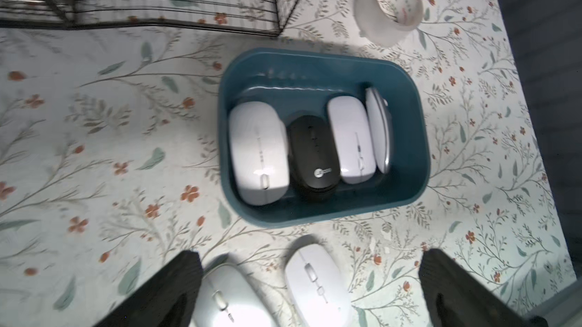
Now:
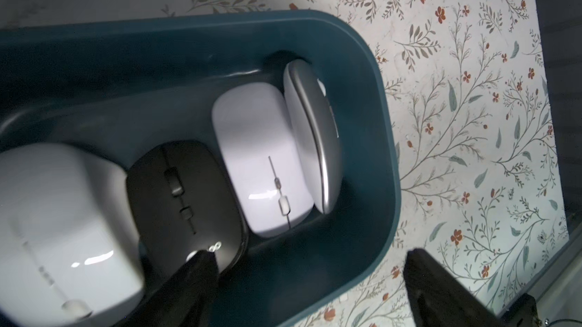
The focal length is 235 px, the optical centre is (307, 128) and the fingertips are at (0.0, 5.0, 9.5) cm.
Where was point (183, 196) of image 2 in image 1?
[315, 140]
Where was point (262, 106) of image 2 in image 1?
[352, 108]
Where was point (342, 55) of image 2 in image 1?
[398, 86]
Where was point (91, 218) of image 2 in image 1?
[280, 138]
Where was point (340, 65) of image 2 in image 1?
[397, 93]
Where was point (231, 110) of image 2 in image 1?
[337, 106]
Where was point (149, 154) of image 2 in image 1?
[298, 119]
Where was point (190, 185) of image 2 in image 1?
[318, 136]
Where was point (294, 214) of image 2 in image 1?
[365, 171]
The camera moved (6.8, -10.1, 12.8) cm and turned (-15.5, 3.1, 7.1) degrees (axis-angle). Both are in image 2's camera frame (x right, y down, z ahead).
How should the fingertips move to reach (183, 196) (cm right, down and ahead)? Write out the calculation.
Match in image 1: (315, 140)
Lens distortion: small
Without the rotation = (315, 140) rotated by (15.5, -3.1, -7.1) degrees = (300, 75)
Parallax in y = 75 - 196 = -121 px
Pixels from centre = 75 - 128 = -53 px
Depth = (focal length * move down - pixels from centre * move ahead) / parallax = (235 * (-10.1) - (-53) * 12.8) / (-121) = (-2373.5 - (-678.4)) / (-121) = -1695.1 / (-121) = 14.0 cm
Right of the camera ≈ -7.4 cm
Down from the camera ≈ 3.8 cm
From the fingertips = (right, down, depth) - fingertips = (-7.4, 3.8, 14.0) - (0.0, 5.0, 9.5) = (-7.4, -1.2, 4.5) cm
If I closed now, would that point be between the fingertips? no
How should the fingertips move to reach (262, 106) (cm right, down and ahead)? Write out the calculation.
Match in image 1: (352, 108)
Lens distortion: small
Without the rotation = (352, 108) rotated by (15.5, -3.1, -7.1) degrees = (334, 36)
Parallax in x = 334 - 262 = 72 px
Pixels from centre = 334 - 307 = 27 px
Depth = (focal length * move right - pixels from centre * move ahead) / parallax = (235 * 6.8 - 27 * 12.8) / 72 = (1598 - 345.6) / 72 = 1252.4 / 72 = 17.4 cm
Right of the camera = (x - centre x) * depth / focal length = (262 - 307) * 17.4 / 235 = -3.3 cm
Down from the camera = (y - centre y) * depth / focal length = (106 - 128) * 17.4 / 235 = -1.6 cm
From the fingertips = (right, down, depth) - fingertips = (-3.3, -1.6, 17.4) - (0.0, 5.0, 9.5) = (-3.3, -6.6, 7.9) cm
If I closed now, would that point be between the fingertips? no
